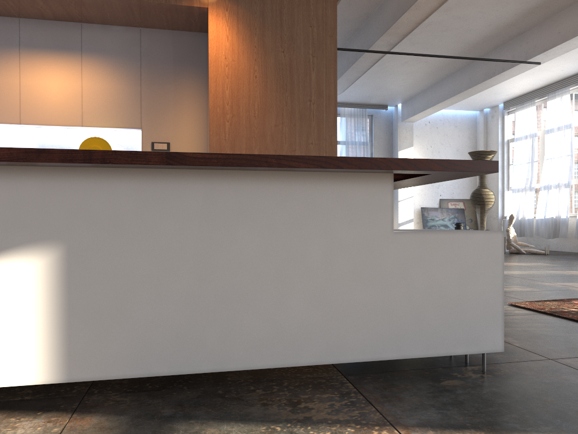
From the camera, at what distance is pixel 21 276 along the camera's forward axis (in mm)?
1826

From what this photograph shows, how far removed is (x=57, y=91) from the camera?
4283 millimetres

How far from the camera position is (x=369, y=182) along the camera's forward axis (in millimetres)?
2126

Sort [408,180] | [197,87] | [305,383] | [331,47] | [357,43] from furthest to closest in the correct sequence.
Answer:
1. [357,43]
2. [197,87]
3. [331,47]
4. [408,180]
5. [305,383]

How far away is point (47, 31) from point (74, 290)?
11.0 feet

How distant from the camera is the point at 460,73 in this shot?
35.2ft

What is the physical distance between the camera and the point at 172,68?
14.8 ft

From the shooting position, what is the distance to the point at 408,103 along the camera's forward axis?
1335 cm

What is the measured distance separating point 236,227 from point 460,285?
40.2 inches

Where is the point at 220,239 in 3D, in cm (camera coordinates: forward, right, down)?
(199, -36, 5)

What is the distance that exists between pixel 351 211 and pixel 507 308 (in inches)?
98.3

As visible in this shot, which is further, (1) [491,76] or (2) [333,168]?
(1) [491,76]

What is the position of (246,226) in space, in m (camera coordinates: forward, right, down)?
(2.01, -0.26, 0.00)

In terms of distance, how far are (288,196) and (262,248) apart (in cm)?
24

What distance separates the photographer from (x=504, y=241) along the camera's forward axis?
1126cm

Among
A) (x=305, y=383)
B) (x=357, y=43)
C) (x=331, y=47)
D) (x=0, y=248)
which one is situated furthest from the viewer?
(x=357, y=43)

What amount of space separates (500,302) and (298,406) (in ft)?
3.42

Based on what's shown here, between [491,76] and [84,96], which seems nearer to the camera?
[84,96]

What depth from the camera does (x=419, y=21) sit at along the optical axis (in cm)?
694

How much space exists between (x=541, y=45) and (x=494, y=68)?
1.30m

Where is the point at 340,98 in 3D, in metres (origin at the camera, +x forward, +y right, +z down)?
(13.19, 0.78, -3.41)

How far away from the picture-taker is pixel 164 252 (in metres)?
1.94

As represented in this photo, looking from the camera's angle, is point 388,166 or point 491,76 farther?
point 491,76
